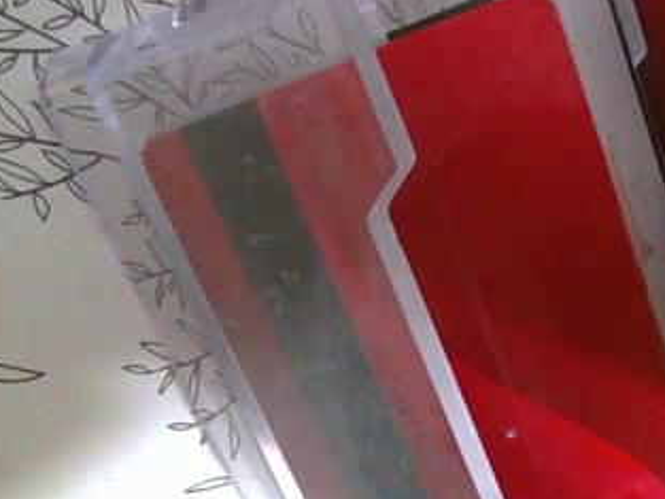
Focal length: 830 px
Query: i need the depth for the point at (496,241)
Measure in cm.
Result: 9.1 cm.
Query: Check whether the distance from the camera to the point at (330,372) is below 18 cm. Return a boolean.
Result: True
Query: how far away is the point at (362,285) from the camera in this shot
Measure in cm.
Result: 9.9 cm.
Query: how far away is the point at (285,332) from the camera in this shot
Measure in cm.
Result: 10.7 cm.
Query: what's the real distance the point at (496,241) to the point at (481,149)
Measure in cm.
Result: 1.0 cm.
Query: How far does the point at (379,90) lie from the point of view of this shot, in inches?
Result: 3.6 in.
